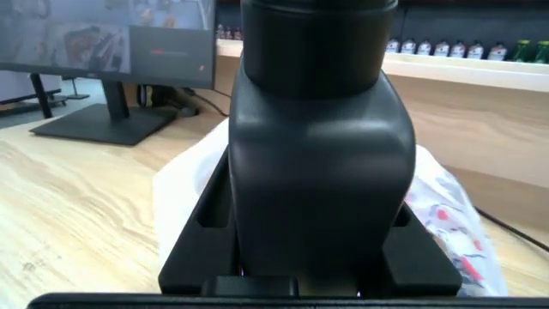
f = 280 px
Operator: Using depth, how far is the bottle near 313,163 from pixel 533,273?
Robot: As the crow flies, the bottle near 313,163 to pixel 533,273 is 36.8cm.
Operator: Measure the straight-line distance from the bag near 446,206 to pixel 517,174.
Robot: The real-world distance between the bag near 446,206 and pixel 517,174 is approximately 24.2cm.
Operator: Would you say the bottle near 313,163 sits under 2.3cm away from the camera? True or false?
Robot: false
Operator: Is the bag near 446,206 more remote from the camera than pixel 439,96? True or false?
Robot: false
